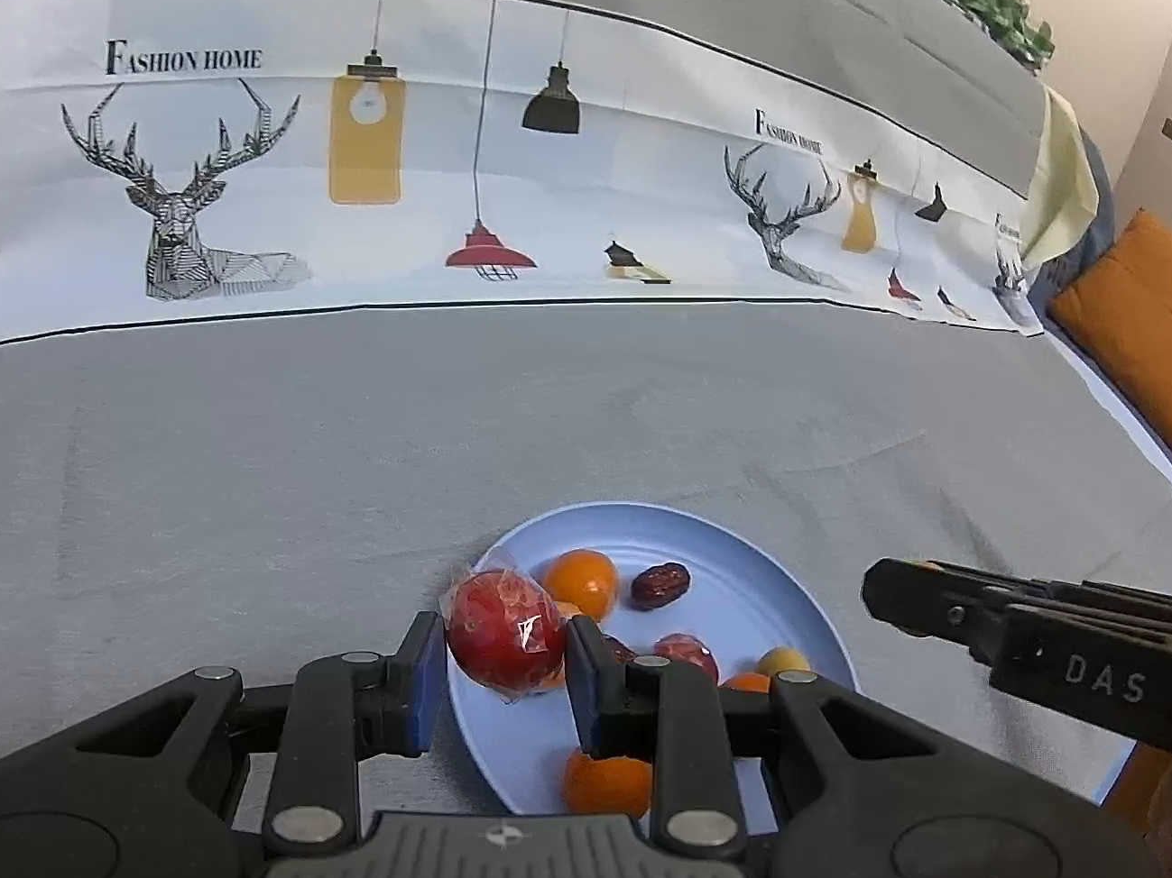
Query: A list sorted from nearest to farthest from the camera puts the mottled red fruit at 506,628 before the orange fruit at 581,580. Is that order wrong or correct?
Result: correct
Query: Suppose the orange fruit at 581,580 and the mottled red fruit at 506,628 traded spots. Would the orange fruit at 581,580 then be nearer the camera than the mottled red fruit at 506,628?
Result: yes
